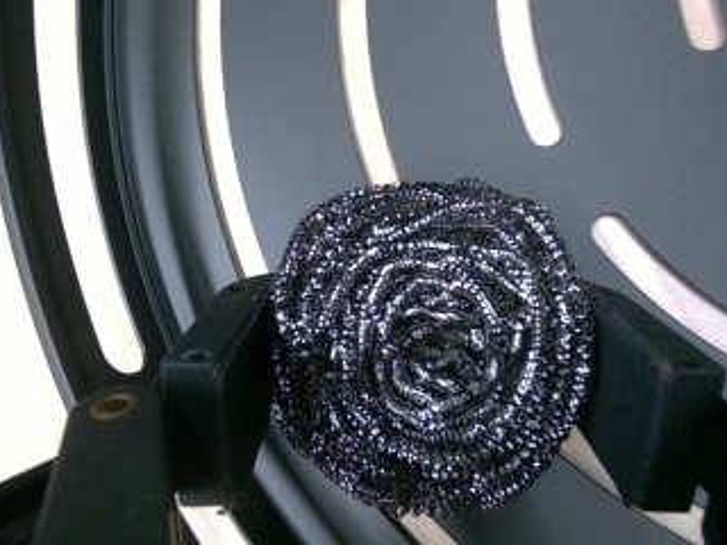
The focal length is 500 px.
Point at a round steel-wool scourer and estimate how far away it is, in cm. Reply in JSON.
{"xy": [432, 346], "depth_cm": 7.3}
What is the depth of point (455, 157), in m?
0.123
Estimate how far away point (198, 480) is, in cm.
6.7
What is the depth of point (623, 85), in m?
0.116
